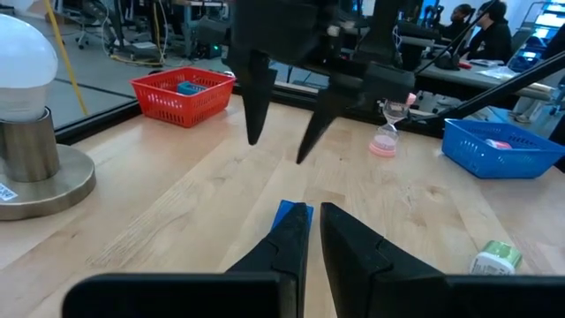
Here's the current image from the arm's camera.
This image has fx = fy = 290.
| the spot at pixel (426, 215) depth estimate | 13.1 in |
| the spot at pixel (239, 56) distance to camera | 8.9 in |
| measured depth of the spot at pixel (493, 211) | 14.1 in |
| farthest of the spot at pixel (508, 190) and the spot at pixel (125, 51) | the spot at pixel (125, 51) |
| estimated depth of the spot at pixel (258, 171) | 14.4 in |
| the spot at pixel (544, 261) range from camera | 11.4 in |
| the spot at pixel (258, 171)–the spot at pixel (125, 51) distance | 160.2 in |
